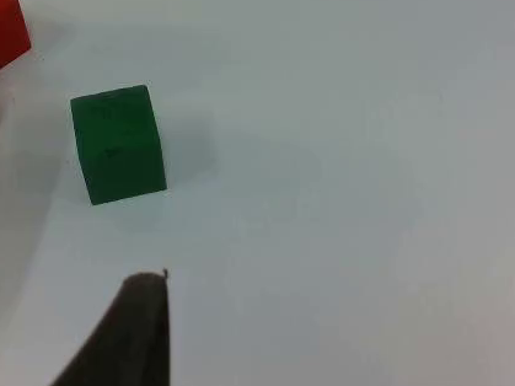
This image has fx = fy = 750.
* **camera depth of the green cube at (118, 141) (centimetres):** 43.8
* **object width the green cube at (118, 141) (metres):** 0.048
